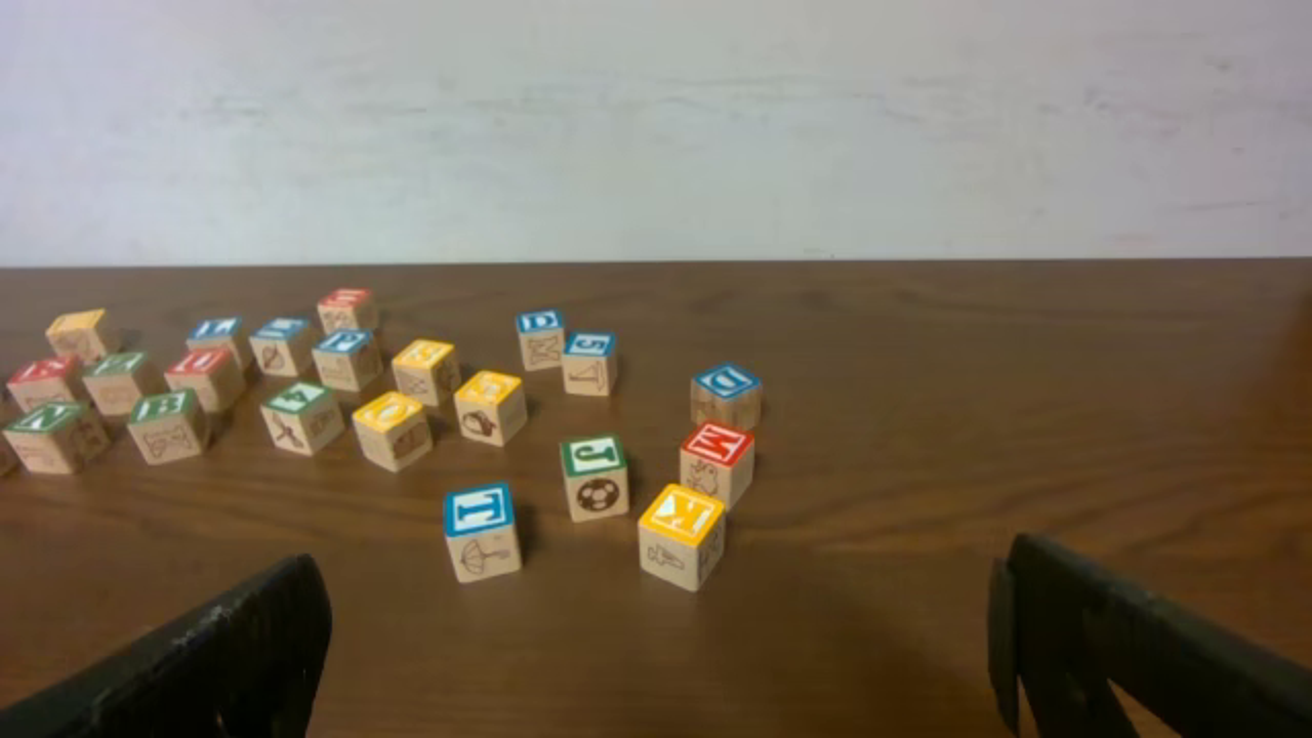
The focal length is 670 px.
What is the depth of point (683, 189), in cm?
58.1
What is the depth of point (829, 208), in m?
0.581
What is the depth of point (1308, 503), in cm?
33.4
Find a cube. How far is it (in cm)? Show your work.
Location: (595, 464)
Endpoints: (590, 437), (601, 518)
Size in the image = √((601 − 590)² + (518 − 437)²) = 82 px
Real size ≈ 4.2 cm
Depth = focal length × real size / size in the image = 670 × 4.2 / 82 = 34.3 cm
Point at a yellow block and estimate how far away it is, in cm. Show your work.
Location: (681, 515)
Endpoints: (651, 502), (712, 526)
Size in the image = √((712 − 651)² + (526 − 502)²) = 66 px
Real size ≈ 3.1 cm
Depth = focal length × real size / size in the image = 670 × 3.1 / 66 = 31.5 cm
